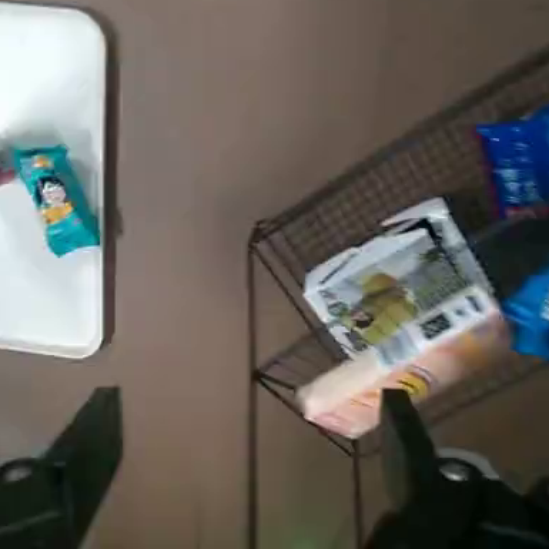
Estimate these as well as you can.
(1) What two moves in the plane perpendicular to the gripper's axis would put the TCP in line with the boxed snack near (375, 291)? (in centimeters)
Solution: You'd move 9.3 cm to the right and 6.5 cm down.
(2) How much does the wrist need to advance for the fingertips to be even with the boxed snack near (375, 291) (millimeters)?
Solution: Looks like 359 mm.
